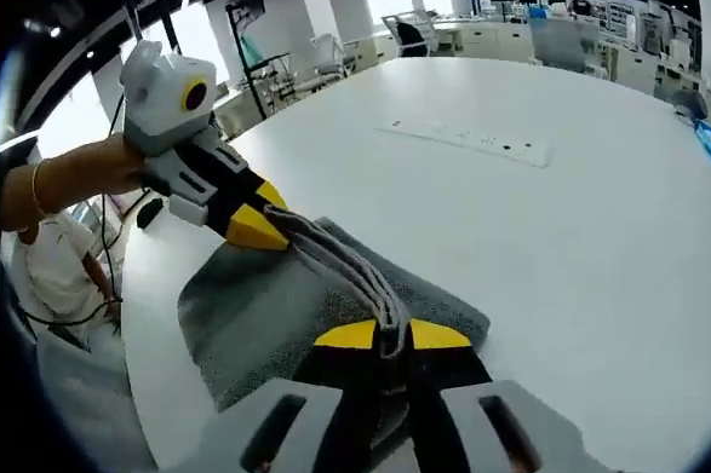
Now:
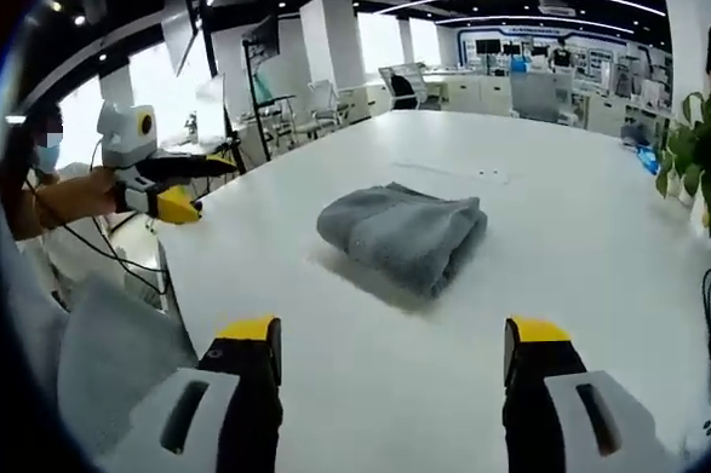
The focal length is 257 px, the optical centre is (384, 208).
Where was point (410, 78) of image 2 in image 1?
[419, 26]
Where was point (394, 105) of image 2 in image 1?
[401, 54]
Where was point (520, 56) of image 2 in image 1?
[537, 4]
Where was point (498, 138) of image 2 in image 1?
[526, 91]
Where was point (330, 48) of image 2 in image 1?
[331, 3]
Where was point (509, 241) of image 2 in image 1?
[552, 307]
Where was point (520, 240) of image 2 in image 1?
[571, 304]
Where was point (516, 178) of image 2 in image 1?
[561, 158]
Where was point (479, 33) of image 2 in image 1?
out of view
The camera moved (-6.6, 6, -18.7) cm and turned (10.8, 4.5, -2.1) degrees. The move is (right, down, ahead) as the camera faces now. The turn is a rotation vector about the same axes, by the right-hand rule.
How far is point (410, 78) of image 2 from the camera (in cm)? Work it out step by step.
Same point in image 1: (419, 26)
Lens distortion: too large to triangulate
Depth by eye ≈ 264.5 cm
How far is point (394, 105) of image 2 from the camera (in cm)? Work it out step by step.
Same point in image 1: (401, 54)
Lens distortion: too large to triangulate
Depth by eye ≈ 246.5 cm
